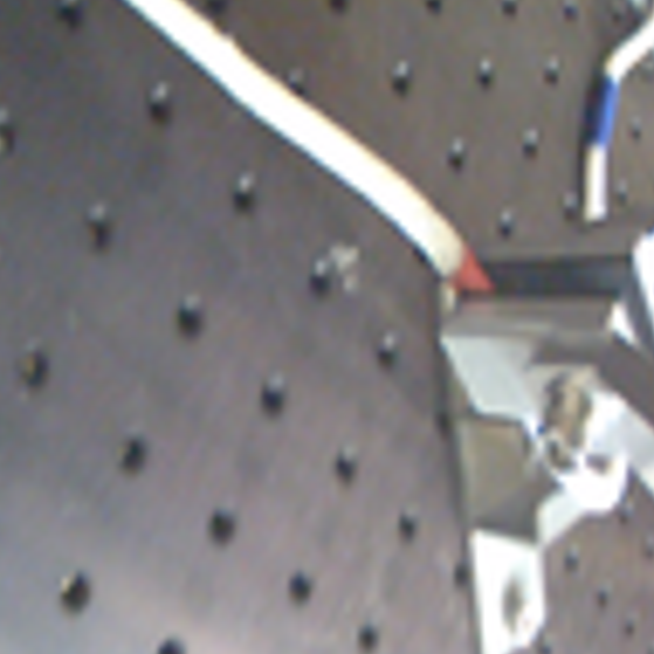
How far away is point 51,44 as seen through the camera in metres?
0.14

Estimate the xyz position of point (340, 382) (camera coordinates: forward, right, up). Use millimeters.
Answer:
(180, 3, -10)

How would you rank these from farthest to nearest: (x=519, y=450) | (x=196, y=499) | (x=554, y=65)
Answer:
(x=554, y=65)
(x=519, y=450)
(x=196, y=499)

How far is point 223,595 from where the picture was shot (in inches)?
6.29

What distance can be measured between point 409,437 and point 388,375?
0.01 meters

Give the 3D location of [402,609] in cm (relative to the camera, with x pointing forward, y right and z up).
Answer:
(19.1, 2.0, -5.7)

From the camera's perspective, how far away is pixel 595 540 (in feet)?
0.81

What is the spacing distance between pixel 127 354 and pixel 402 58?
0.321 ft

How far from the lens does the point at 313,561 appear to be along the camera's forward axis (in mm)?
174

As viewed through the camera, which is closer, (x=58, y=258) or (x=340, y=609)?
(x=58, y=258)

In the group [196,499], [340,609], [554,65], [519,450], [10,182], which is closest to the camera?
[10,182]

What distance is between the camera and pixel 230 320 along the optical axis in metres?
0.16

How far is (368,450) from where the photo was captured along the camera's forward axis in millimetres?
185

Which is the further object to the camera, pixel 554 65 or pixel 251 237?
pixel 554 65

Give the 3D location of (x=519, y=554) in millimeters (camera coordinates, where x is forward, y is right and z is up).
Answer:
(216, 59, -52)

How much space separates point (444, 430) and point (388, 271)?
1.51 inches

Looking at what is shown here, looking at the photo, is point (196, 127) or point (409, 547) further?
point (409, 547)

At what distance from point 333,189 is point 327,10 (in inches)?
1.38

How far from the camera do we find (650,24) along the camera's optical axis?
263 mm

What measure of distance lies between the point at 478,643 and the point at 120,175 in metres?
0.14

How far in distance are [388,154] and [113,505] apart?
0.320ft

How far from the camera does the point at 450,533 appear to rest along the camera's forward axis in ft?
0.66

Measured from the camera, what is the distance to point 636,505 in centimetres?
26.3
